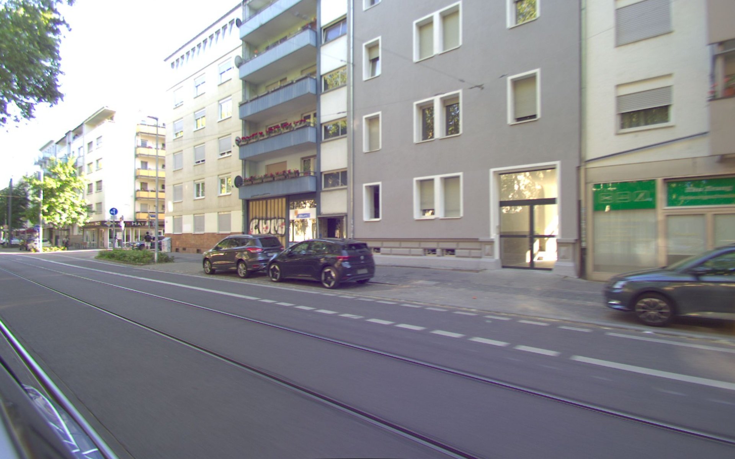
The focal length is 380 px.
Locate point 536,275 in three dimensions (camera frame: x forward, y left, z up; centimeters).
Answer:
(1344, -615, -160)

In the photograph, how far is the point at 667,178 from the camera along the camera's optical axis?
1134cm

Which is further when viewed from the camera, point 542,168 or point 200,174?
point 200,174

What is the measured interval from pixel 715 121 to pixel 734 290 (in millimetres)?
5816

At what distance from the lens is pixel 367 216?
62.6 ft

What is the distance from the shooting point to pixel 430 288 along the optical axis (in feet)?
38.9

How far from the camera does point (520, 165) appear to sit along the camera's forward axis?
45.8ft

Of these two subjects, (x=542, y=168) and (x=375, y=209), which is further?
(x=375, y=209)

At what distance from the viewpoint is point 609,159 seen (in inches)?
484

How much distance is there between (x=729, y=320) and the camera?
6.00 metres

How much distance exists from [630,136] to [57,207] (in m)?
52.1

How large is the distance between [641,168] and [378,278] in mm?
9078

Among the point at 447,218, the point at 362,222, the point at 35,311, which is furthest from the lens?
the point at 362,222

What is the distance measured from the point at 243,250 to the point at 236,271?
0.93 meters

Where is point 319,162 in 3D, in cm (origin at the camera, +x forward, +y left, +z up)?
(2137, 235, 356)

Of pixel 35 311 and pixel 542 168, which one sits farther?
pixel 542 168

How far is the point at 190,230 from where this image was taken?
3172cm

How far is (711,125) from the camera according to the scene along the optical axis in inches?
377

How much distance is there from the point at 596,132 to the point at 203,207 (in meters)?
27.0

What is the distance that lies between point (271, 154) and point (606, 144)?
703 inches

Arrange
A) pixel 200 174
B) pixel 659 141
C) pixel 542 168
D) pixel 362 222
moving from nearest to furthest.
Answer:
pixel 659 141 < pixel 542 168 < pixel 362 222 < pixel 200 174

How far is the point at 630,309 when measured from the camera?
6.93 metres

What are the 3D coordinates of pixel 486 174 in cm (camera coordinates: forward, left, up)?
(1481, -485, 203)
